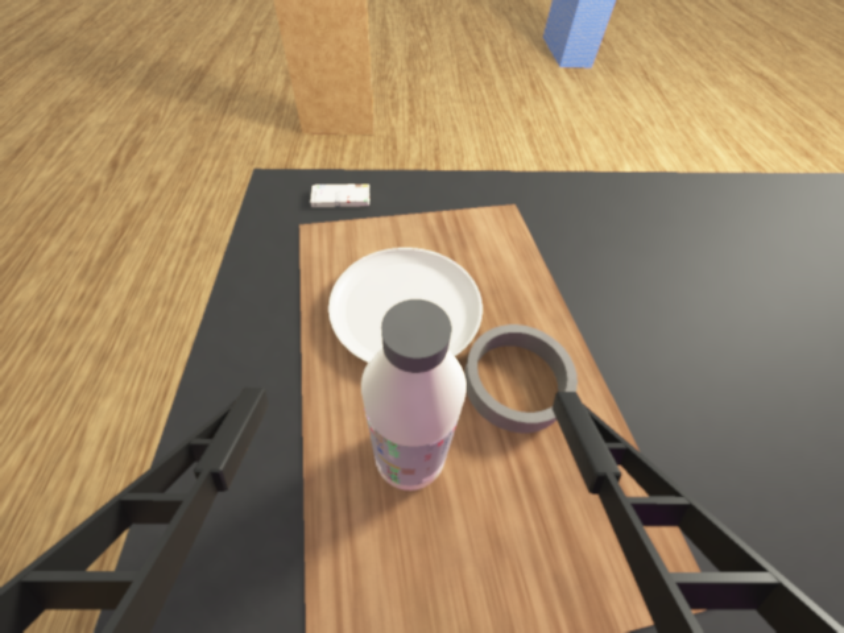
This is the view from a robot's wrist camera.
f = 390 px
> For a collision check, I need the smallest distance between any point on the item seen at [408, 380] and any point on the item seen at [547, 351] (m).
0.038 m
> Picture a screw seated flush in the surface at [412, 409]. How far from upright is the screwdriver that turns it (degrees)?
67 deg
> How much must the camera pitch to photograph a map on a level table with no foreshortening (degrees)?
36 deg
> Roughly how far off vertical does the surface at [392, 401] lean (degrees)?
23 deg
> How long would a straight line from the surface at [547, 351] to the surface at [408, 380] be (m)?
0.214 m
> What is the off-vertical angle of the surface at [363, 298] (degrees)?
90 deg
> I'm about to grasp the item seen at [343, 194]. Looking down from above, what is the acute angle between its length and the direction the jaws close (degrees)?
5 deg
